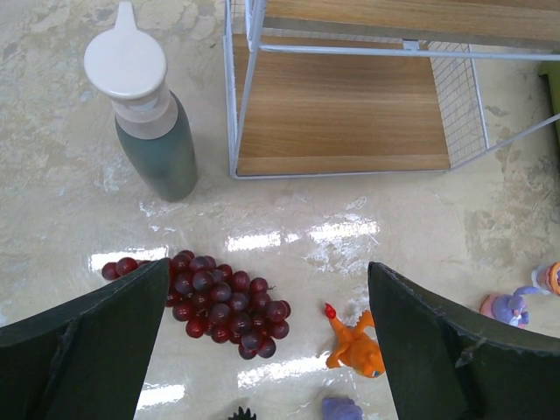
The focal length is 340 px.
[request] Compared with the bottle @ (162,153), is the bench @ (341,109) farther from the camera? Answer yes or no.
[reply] Yes
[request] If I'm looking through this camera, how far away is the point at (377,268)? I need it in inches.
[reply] 5.3
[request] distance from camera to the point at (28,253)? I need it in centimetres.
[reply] 35.9
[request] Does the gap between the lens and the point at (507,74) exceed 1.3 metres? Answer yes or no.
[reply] No
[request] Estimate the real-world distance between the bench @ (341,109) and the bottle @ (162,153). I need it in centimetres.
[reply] 25.3
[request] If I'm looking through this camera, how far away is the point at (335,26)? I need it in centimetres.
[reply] 18.9
